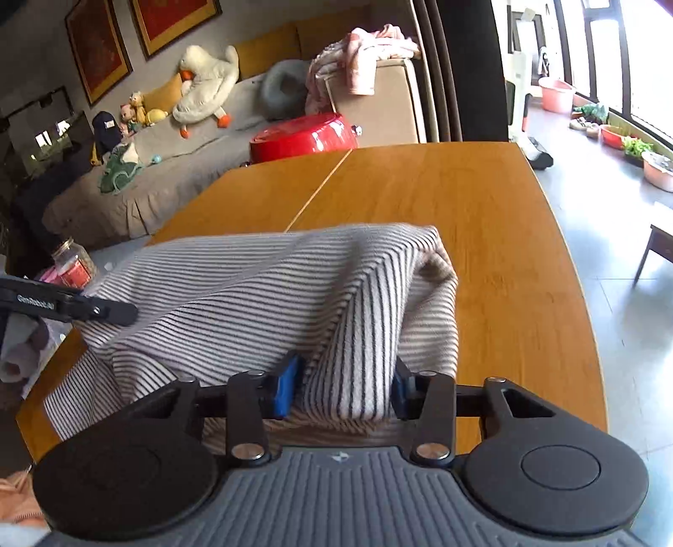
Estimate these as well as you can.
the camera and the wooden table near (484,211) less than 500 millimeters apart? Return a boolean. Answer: true
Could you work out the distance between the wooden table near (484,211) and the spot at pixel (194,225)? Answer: roughly 377 millimeters
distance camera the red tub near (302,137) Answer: roughly 579 millimeters
